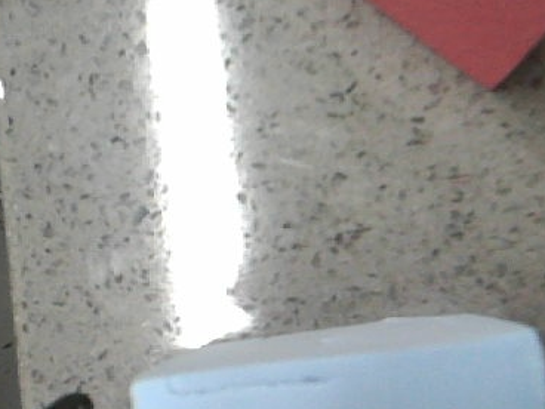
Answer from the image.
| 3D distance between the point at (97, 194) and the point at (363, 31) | 71 millimetres. |
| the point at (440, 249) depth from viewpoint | 163 millimetres. |
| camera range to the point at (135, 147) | 169 millimetres. |
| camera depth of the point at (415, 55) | 167 millimetres. |
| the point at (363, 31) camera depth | 168 millimetres. |
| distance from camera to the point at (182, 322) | 165 millimetres. |
